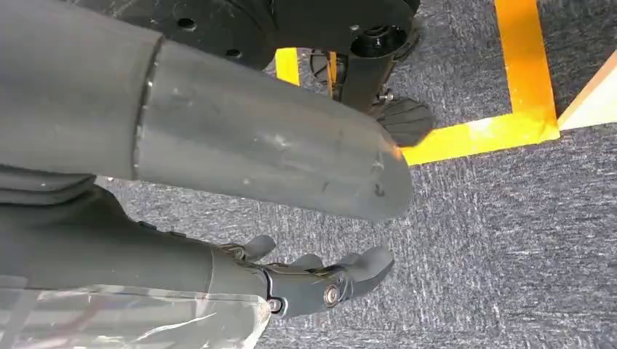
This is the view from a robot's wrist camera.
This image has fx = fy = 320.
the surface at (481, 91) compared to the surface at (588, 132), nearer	the surface at (588, 132)
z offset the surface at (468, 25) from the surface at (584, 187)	10.7 cm
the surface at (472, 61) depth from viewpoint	60.4 cm
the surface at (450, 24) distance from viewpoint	63.0 cm
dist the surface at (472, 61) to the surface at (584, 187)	29.1 cm
